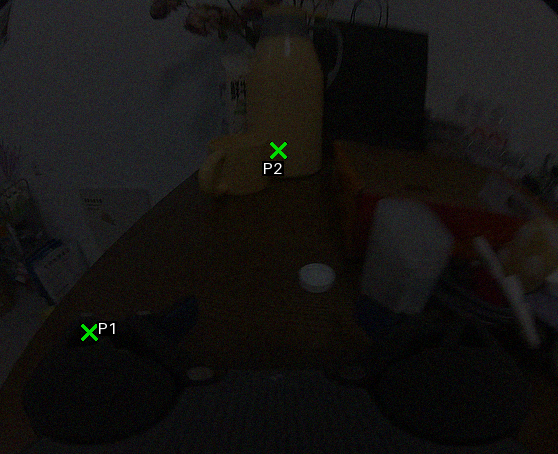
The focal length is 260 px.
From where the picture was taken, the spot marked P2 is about 42.1 centimeters away.
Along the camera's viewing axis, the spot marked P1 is 7.2 centimeters out.
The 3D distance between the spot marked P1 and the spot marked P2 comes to 39.7 centimeters.
